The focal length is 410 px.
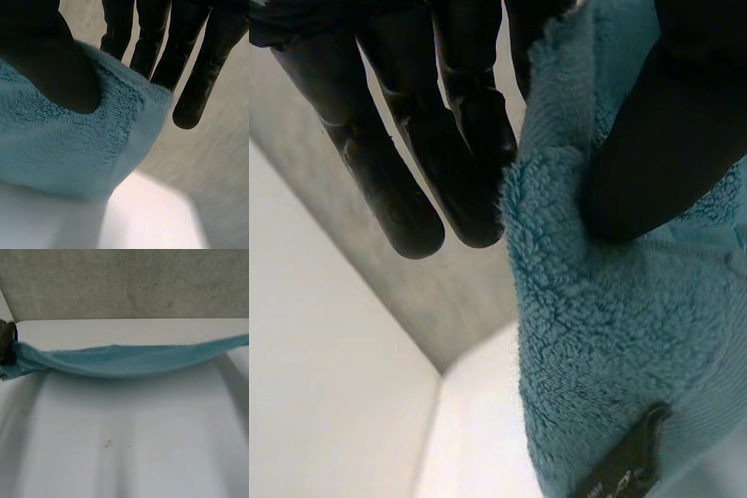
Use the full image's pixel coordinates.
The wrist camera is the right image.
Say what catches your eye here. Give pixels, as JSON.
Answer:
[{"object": "dark label", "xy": [625, 464]}, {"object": "cloth", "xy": [630, 343]}]

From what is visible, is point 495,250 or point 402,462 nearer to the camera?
point 402,462

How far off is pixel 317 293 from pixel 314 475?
235 mm

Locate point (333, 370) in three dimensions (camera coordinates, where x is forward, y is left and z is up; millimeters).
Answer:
(488, 189, -141)

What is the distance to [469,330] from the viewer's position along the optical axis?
2.338 feet

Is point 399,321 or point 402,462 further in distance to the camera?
point 399,321

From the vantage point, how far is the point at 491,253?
26.89 inches

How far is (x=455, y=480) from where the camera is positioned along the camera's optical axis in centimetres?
43.0

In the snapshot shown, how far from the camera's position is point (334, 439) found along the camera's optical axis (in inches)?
16.75

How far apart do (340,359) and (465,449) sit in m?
0.18

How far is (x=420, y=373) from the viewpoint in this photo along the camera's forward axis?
65.1 cm

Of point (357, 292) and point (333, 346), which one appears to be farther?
point (357, 292)

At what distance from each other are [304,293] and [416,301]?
206 millimetres

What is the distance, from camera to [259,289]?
18.35 inches

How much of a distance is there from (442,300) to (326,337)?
0.721ft

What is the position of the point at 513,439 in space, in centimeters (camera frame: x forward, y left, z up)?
(42.8, -1.7, -20.0)

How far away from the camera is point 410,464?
492 mm

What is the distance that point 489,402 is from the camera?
52.5 centimetres
